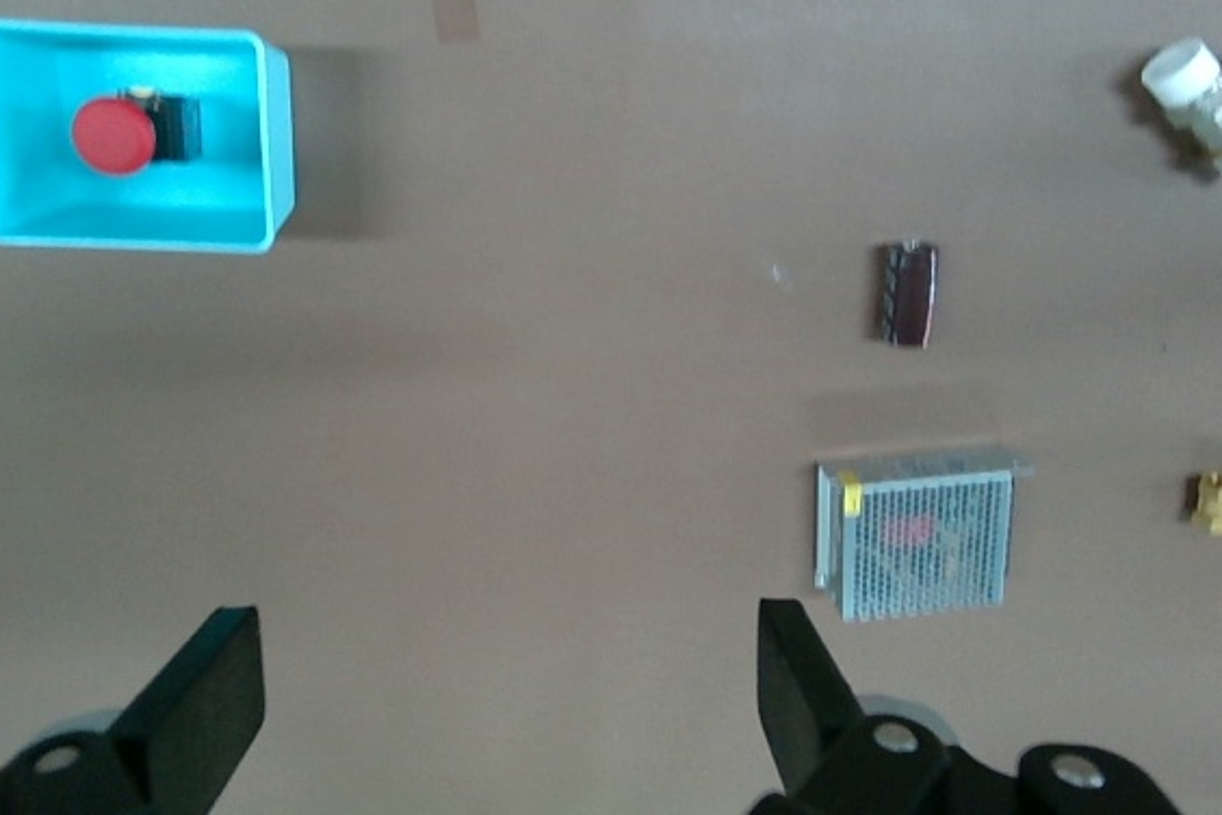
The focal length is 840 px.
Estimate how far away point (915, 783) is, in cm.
9.5
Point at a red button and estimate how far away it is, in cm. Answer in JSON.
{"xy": [115, 137], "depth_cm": 40.0}
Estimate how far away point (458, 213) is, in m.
0.498
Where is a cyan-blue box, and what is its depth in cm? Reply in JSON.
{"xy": [29, 72], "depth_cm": 43.7}
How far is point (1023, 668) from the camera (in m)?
0.611
